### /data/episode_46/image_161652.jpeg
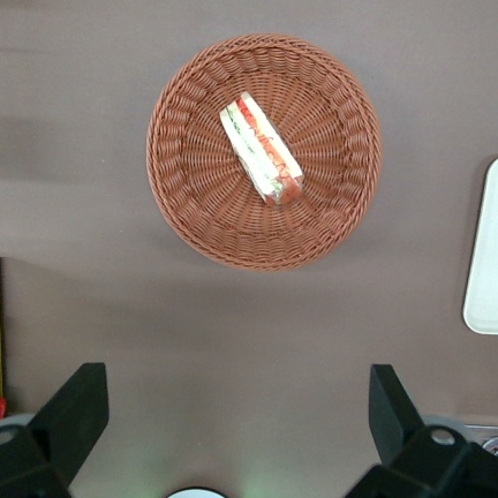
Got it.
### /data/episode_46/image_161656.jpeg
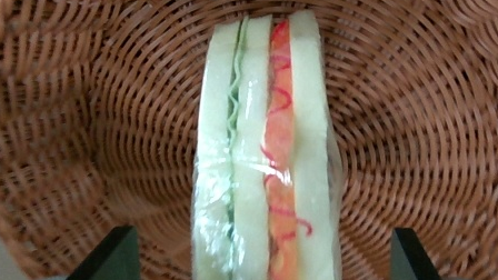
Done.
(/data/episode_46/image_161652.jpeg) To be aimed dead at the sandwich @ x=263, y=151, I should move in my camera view up.
